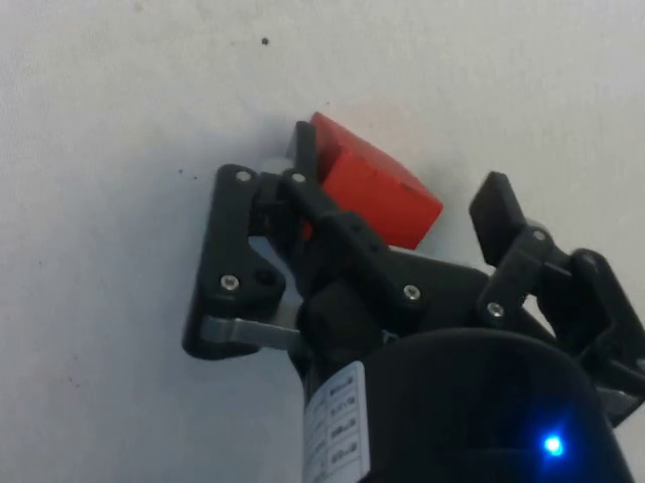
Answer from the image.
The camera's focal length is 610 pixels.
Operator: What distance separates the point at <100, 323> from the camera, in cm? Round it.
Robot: 28 centimeters
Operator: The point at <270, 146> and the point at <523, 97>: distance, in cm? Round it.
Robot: 12 centimeters
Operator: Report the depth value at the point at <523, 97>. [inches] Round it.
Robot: 11 inches
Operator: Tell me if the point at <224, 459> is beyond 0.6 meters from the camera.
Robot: No
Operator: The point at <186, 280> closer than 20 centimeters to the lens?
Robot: No
